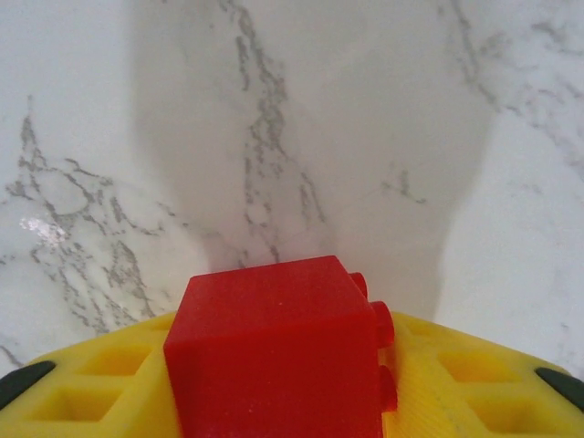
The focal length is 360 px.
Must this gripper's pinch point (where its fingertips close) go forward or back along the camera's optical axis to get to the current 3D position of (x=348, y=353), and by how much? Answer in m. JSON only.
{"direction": "back", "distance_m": 0.025}

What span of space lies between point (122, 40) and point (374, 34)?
63 millimetres

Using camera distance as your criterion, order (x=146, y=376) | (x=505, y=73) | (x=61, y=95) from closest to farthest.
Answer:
(x=146, y=376) → (x=61, y=95) → (x=505, y=73)

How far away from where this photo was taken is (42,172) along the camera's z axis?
0.09 m

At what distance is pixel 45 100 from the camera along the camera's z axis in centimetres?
8.2

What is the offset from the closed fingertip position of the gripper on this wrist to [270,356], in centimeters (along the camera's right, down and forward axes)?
(-0.5, -0.3, -2.7)

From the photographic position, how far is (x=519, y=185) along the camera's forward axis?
11.1 centimetres

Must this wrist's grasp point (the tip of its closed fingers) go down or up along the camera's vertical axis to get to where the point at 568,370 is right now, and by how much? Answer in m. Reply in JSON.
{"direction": "down", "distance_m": 0.026}

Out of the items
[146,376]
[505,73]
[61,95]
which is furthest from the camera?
[505,73]

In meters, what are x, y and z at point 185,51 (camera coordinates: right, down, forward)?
(-0.025, -0.040, 0.086)

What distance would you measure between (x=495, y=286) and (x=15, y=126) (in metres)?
0.14

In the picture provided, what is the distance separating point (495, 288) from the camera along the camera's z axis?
0.382 ft

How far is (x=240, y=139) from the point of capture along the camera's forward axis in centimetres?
9.2

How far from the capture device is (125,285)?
0.09 m

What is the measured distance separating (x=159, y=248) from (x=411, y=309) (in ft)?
0.26

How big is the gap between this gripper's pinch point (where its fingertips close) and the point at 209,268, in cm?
2.8

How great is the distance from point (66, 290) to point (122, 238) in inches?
0.78

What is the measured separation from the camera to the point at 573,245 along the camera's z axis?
0.391ft

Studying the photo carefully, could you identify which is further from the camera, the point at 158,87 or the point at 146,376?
the point at 158,87

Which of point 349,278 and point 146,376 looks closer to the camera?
point 146,376

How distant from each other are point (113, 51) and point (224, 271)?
6.0 cm

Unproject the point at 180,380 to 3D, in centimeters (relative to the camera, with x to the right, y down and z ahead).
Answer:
(-2.1, 3.1, 6.7)

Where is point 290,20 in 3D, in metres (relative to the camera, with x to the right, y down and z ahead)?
(0.000, -0.049, 0.089)

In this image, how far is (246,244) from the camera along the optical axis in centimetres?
9.8

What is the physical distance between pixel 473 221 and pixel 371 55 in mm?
59

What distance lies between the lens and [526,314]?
12.1 centimetres
